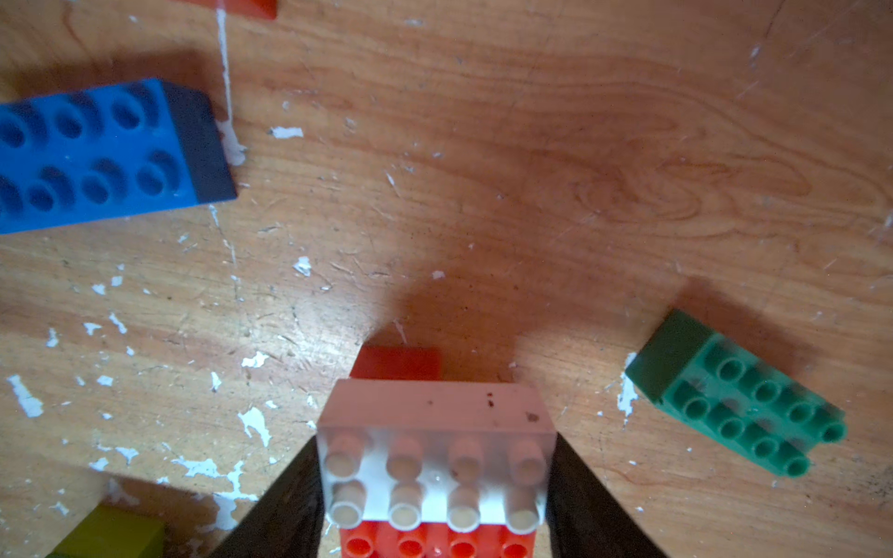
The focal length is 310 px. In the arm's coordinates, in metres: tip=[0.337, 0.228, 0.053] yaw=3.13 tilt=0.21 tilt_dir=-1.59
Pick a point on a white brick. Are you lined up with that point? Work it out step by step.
White brick: at (430, 410)
Going straight down, the gripper lands at: (439, 451)
Error right in the image ≈ -0.002 m
Error up in the image ≈ 0.021 m
Image right, in the arm's axes = (cos(yaw), sin(yaw)) = (cos(3.13), sin(3.13)) = (-1.000, 0.012)
Image up, in the arm's axes = (-sin(yaw), cos(yaw)) = (-0.012, -1.000)
Move = error right · image right + error up · image up = -0.002 · (-1.000, 0.012) + 0.021 · (-0.012, -1.000) = (0.002, -0.021) m
Goal = tip + move = (0.337, 0.228) + (0.002, -0.021) = (0.339, 0.207) m
Distance to move = √(0.002² + (-0.021)²) = 0.021 m
Lined up (within 0.02 m)? 0.021 ≥ 0.02, so no
